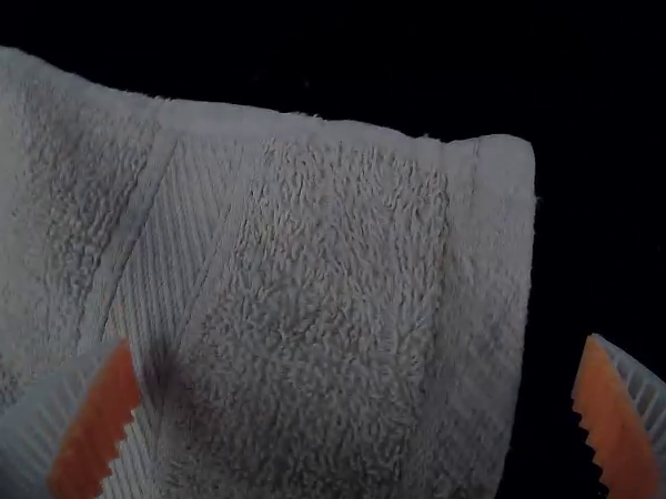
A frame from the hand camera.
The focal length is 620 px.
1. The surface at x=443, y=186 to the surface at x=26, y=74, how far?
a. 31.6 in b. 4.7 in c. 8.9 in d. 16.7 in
b
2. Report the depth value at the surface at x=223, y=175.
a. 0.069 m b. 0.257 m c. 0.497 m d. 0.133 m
d
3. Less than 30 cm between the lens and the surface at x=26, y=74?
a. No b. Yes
b
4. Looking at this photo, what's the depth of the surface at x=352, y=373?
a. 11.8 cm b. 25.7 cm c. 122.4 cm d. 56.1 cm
a
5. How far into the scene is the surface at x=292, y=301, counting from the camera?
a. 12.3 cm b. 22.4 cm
a
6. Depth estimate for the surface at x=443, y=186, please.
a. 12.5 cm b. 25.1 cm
a
